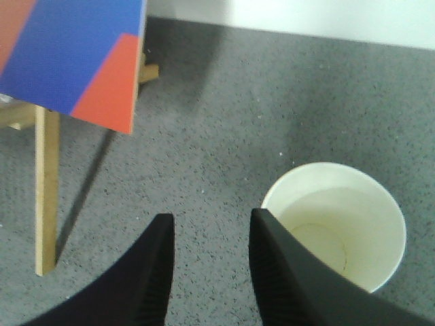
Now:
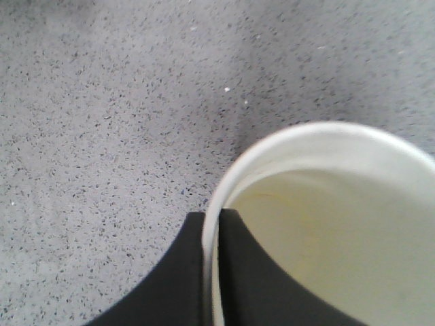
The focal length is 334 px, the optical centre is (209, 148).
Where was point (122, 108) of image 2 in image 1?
[212, 162]
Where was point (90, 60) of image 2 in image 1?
[193, 132]
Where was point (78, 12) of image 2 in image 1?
[187, 104]
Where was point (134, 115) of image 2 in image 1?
[219, 167]
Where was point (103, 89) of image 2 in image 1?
[200, 150]
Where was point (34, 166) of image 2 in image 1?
[153, 195]
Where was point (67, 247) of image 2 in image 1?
hidden
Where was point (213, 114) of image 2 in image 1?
[271, 168]
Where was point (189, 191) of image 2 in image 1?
hidden
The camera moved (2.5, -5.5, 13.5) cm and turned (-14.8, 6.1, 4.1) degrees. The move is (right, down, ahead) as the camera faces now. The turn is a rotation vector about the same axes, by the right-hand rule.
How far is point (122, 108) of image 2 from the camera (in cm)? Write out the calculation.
Match in image 1: (212, 162)
Lens distortion: small
Without the rotation = (212, 162) rotated by (14.8, -6.1, -4.1) degrees = (174, 75)
Disparity in x = 174 − 122 = 52 px
Pixels from centre = 174 − 209 = -35 px
Depth = (focal length × move right − pixels from centre × move ahead) / disparity = (334 × 2.5 − (-35) × 13.5) / 52 = (835 − (-472.5)) / 52 = 1307.5 / 52 = 25.1 cm
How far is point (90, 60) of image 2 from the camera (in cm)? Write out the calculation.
Match in image 1: (193, 132)
Lens distortion: small
Without the rotation = (193, 132) rotated by (14.8, -6.1, -4.1) degrees = (151, 44)
Disparity in x = 151 − 90 = 61 px
Pixels from centre = 151 − 209 = -58 px
Depth = (focal length × move right − pixels from centre × move ahead) / disparity = (334 × 2.5 − (-58) × 13.5) / 61 = (835 − (-783)) / 61 = 1618 / 61 = 26.5 cm
